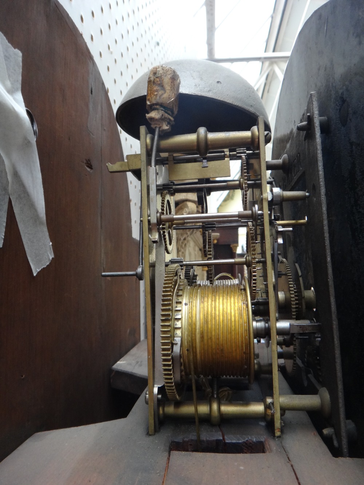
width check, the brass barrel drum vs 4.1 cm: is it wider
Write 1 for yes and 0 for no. 1
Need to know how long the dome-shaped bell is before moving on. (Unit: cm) 9.7 cm
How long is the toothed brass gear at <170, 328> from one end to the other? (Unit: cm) 7.8 cm
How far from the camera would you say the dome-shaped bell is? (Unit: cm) 30.0 cm
